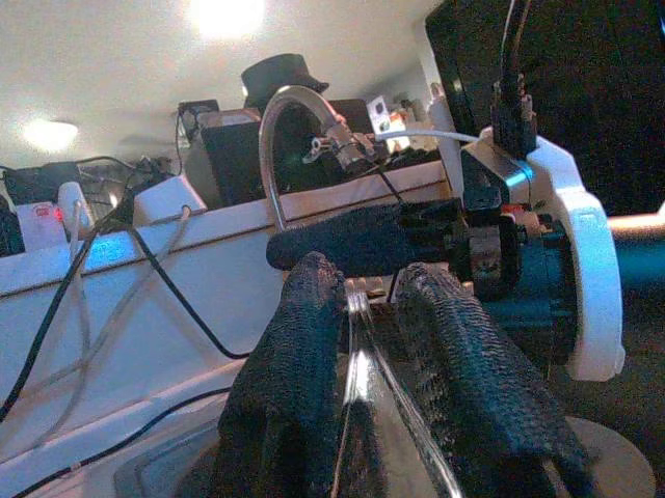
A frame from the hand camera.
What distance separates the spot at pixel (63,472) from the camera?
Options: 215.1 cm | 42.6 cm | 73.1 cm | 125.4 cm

42.6 cm

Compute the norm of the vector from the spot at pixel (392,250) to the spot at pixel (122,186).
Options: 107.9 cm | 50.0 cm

50.0 cm

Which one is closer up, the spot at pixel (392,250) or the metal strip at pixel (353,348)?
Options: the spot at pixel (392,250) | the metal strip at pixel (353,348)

the metal strip at pixel (353,348)

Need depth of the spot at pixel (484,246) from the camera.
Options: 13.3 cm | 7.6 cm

13.3 cm

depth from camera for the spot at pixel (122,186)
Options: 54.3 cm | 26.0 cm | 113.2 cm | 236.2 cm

54.3 cm

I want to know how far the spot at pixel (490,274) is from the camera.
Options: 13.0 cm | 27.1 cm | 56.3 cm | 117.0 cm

13.0 cm

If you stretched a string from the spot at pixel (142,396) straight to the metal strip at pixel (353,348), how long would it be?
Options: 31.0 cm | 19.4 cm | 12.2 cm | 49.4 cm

49.4 cm

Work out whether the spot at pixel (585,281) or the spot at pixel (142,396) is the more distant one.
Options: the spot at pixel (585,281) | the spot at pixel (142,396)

the spot at pixel (142,396)

